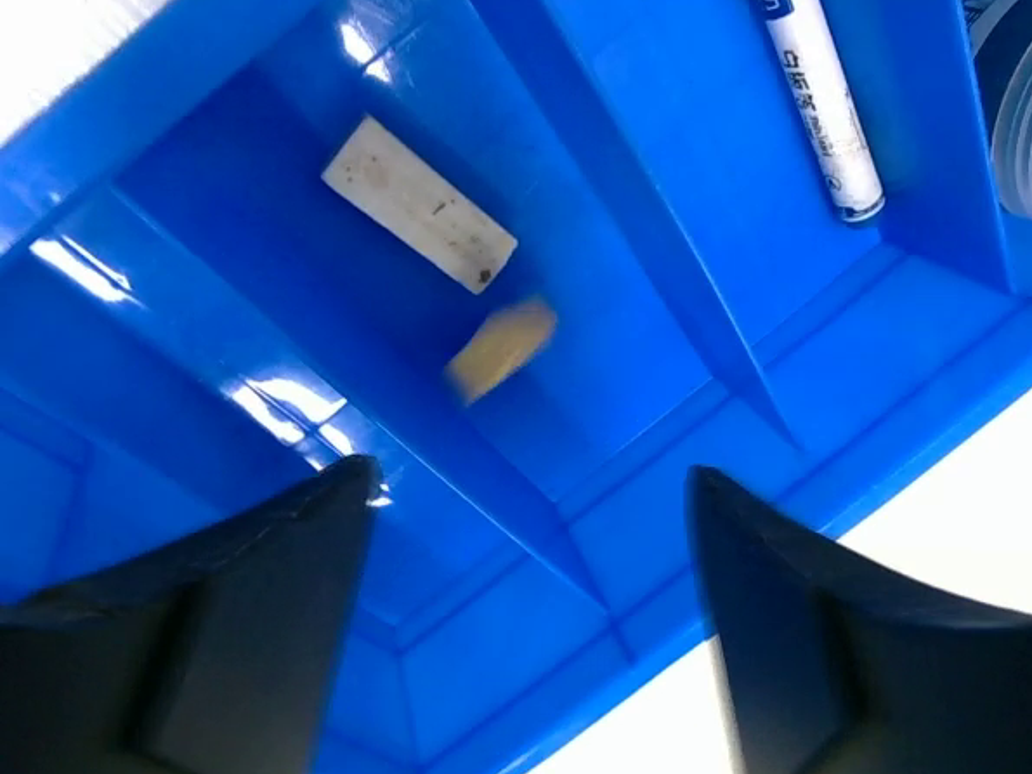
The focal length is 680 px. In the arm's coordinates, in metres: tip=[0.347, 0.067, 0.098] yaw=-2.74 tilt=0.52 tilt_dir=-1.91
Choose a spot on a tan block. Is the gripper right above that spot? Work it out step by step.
Tan block: at (502, 349)
Where the gripper would land: (445, 336)
Gap right in the picture ≈ 0.014 m
Gap up in the picture ≈ 0.000 m
Picture right, in the arm's axes = (cos(yaw), sin(yaw)) = (cos(-2.74), sin(-2.74)) = (-0.920, -0.391)
Picture up, in the arm's axes = (-sin(yaw), cos(yaw)) = (0.391, -0.920)
Move = gap right · picture right + gap up · picture up = 0.014 · (-0.920, -0.391) + 0.000 · (0.391, -0.920) = (-0.013, -0.005) m
Target = tip + move = (0.347, 0.067) + (-0.013, -0.005) = (0.334, 0.062) m
Distance to move = √((-0.013)² + (-0.005)²) = 0.014 m
Lined up (within 0.02 m)? 0.014 < 0.02, so yes
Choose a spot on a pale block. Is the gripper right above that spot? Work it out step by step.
Pale block: at (420, 205)
Where the gripper would land: (445, 336)
Gap right in the picture ≈ -0.006 m
Gap up in the picture ≈ 0.045 m
Picture right, in the arm's axes = (cos(yaw), sin(yaw)) = (cos(-2.74), sin(-2.74)) = (-0.920, -0.391)
Picture up, in the arm's axes = (-sin(yaw), cos(yaw)) = (0.391, -0.920)
Move = gap right · picture right + gap up · picture up = -0.006 · (-0.920, -0.391) + 0.045 · (0.391, -0.920) = (0.023, -0.039) m
Target = tip + move = (0.347, 0.067) + (0.023, -0.039) = (0.370, 0.028) m
Distance to move = √(0.023² + (-0.039)²) = 0.045 m
Lined up (within 0.02 m)? 0.045 ≥ 0.02, so no
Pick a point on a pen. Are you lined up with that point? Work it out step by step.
Pen: at (817, 89)
Where the gripper would land: (445, 336)
Gap right in the picture ≈ 0.115 m
Gap up in the picture ≈ 0.071 m
Picture right, in the arm's axes = (cos(yaw), sin(yaw)) = (cos(-2.74), sin(-2.74)) = (-0.920, -0.391)
Picture up, in the arm's axes = (-sin(yaw), cos(yaw)) = (0.391, -0.920)
Move = gap right · picture right + gap up · picture up = 0.115 · (-0.920, -0.391) + 0.071 · (0.391, -0.920) = (-0.078, -0.110) m
Target = tip + move = (0.347, 0.067) + (-0.078, -0.110) = (0.269, -0.043) m
Distance to move = √((-0.078)² + (-0.110)²) = 0.135 m
Lined up (within 0.02 m)? 0.135 ≥ 0.02, so no
